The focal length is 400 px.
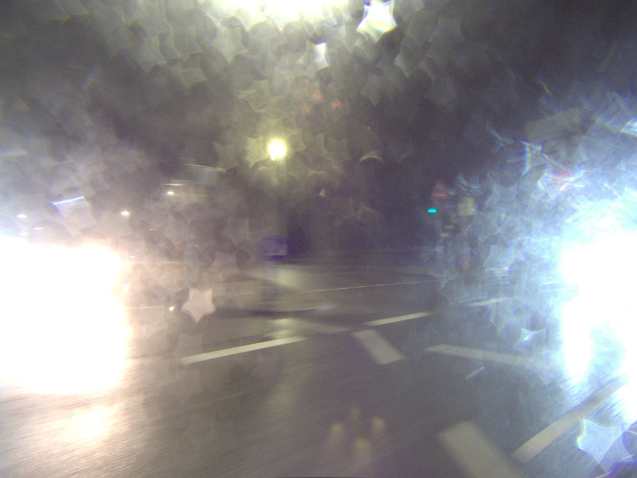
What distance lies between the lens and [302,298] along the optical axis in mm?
8587

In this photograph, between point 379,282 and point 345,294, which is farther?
point 379,282

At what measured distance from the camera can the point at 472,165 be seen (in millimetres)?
32332

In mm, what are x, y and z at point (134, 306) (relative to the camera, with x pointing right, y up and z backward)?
(-3904, -1370, -8426)

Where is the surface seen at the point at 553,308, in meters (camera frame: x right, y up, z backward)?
(4.65, -1.31, -7.81)

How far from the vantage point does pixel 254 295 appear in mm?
8583

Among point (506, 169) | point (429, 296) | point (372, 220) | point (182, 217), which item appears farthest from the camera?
point (182, 217)

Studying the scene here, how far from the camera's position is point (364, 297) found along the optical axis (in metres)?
8.92

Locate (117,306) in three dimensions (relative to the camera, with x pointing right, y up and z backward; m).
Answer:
(-4.31, -1.39, -8.52)

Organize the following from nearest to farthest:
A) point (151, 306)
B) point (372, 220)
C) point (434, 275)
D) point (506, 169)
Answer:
point (151, 306) < point (434, 275) < point (506, 169) < point (372, 220)

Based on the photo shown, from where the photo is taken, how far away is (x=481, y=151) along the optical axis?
31.9m

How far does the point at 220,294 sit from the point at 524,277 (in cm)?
937

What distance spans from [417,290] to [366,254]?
21.9m

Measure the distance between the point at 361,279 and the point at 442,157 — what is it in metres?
27.5

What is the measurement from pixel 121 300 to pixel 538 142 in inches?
621

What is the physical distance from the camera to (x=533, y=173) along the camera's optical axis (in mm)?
16067

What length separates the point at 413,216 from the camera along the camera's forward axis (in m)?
39.9

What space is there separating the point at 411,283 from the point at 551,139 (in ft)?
27.9

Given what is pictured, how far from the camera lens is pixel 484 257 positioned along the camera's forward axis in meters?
25.6

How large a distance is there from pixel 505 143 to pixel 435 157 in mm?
5642

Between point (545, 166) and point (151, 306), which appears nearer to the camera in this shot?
point (151, 306)

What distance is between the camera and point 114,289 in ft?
38.6

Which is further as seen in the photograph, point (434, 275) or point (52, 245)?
point (434, 275)
